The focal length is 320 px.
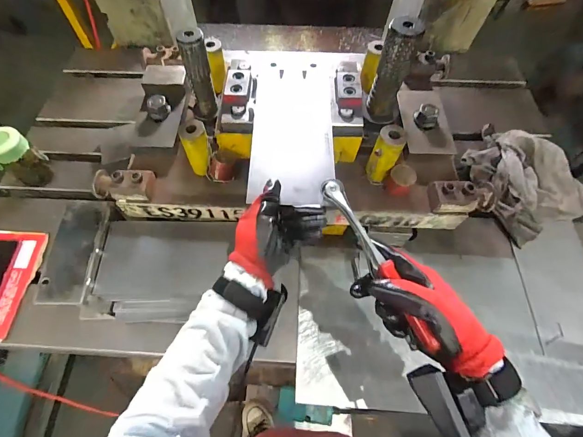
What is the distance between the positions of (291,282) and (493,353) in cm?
33.5

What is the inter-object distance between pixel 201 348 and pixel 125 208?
0.316 meters

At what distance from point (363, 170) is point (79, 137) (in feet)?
2.459

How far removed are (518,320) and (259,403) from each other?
0.954 metres

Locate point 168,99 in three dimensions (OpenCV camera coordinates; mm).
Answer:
(-237, -229, 588)

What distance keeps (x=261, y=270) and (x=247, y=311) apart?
51 mm

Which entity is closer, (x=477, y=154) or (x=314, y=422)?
(x=477, y=154)

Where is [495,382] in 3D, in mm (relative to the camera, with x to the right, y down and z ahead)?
(186, 150, 313)

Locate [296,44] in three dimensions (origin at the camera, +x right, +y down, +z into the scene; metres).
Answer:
(0.017, -0.687, 1.217)

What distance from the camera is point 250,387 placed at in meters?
1.243

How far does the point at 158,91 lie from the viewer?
0.581 metres

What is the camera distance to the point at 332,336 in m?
0.567

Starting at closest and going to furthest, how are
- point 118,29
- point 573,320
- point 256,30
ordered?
1. point 573,320
2. point 118,29
3. point 256,30

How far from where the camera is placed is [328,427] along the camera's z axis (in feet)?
3.908

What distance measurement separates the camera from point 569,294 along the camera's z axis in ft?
1.992

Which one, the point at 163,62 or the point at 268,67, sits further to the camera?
the point at 163,62

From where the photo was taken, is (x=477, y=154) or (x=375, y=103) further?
(x=477, y=154)

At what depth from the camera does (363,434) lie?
1.208m

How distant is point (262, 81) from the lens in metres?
0.524

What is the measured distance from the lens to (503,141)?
0.704m

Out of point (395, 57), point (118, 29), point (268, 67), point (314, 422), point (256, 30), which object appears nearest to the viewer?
point (395, 57)

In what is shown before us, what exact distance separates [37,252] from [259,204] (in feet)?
1.650

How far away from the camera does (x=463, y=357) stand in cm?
31.9
